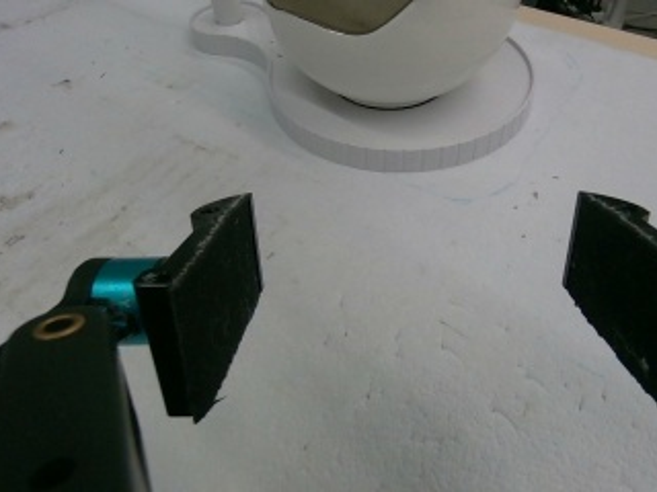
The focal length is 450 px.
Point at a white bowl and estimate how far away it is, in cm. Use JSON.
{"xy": [391, 58], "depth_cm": 20.6}
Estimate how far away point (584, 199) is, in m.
0.106
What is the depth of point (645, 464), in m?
0.148
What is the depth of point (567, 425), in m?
0.156
